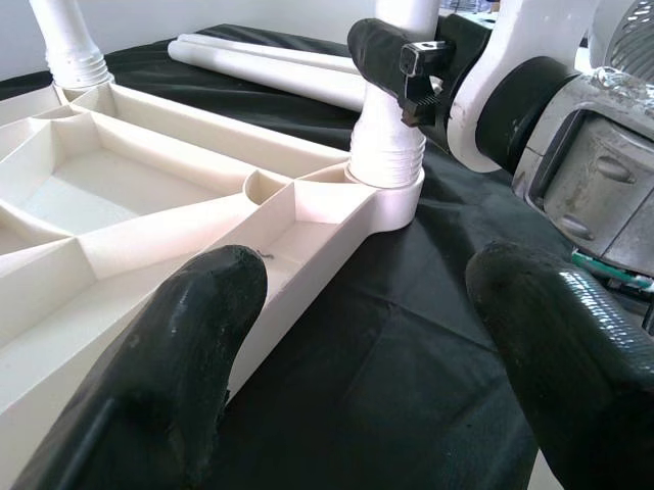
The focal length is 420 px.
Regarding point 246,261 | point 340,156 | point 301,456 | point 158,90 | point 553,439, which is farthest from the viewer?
point 158,90

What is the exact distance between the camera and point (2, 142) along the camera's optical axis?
303 millimetres

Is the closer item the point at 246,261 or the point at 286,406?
the point at 246,261

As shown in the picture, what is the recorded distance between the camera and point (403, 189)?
27.4 cm

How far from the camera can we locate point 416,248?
280 millimetres

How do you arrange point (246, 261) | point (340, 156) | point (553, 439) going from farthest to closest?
1. point (340, 156)
2. point (246, 261)
3. point (553, 439)

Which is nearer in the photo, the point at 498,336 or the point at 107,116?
the point at 498,336

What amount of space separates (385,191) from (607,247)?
0.155 meters

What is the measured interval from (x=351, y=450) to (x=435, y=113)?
0.154 m

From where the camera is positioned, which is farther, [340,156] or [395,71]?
[340,156]

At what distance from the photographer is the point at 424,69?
17.5 cm

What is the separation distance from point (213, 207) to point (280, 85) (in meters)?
0.242

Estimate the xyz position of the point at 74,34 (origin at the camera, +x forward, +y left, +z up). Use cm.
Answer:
(34.8, 21.6, 17.9)

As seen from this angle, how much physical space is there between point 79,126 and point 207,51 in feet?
0.625

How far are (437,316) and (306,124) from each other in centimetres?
24.5

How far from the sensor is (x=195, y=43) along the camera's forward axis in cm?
48.8

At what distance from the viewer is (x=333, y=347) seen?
218mm

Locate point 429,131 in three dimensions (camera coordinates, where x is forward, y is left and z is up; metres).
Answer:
(0.208, -0.049, 0.057)

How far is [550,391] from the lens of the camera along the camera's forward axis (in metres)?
0.069

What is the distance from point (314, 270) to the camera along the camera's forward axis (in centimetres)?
22.7

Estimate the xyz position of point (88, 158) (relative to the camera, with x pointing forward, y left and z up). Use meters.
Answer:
(0.339, 0.199, 0.071)

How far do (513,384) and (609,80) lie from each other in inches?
4.53

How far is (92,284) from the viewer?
0.753ft
